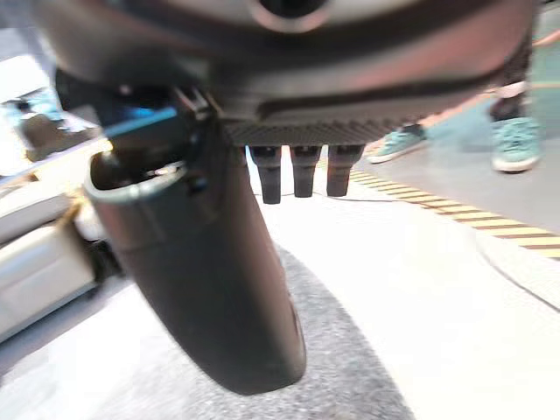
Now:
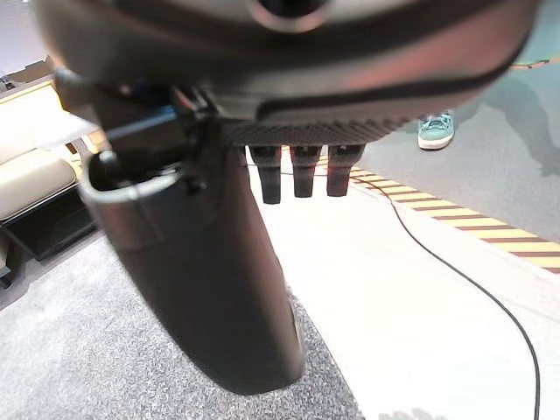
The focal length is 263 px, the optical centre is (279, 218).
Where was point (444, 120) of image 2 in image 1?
[527, 140]
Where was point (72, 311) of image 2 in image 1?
[143, 325]
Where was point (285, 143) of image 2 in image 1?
on the gripper
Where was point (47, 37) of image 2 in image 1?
on the gripper
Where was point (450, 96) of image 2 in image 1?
on the gripper
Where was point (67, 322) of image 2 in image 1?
[138, 335]
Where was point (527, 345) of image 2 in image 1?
out of view
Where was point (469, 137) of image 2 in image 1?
[559, 158]
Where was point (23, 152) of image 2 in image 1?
hidden
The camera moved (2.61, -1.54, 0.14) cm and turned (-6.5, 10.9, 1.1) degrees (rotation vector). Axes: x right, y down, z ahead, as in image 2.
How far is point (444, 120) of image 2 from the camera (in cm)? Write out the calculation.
Match in image 1: (527, 140)
Lens distortion: small
With the camera's turn undone = (527, 140) rotated by (6.5, -10.9, -1.1) degrees = (451, 116)
Shift in x = 451 - 444 = 7 px, too small to triangulate
Estimated depth: about 84.0 cm
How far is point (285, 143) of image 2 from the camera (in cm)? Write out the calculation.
Match in image 1: it moves with the camera, so can't triangulate
Estimated depth: about 6.9 cm
